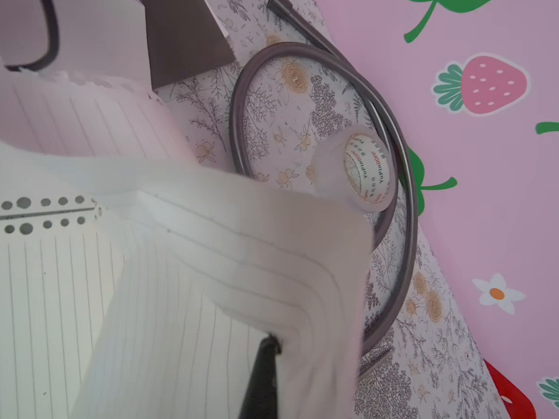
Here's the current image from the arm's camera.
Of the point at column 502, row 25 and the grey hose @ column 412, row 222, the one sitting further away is the grey hose @ column 412, row 222.
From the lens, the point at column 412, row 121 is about 0.43 m away.
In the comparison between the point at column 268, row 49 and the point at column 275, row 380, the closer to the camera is the point at column 275, row 380.
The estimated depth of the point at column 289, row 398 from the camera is 0.07 m.
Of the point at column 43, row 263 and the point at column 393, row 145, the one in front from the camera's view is the point at column 43, row 263.
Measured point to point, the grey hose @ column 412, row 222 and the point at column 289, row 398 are 0.42 m apart.
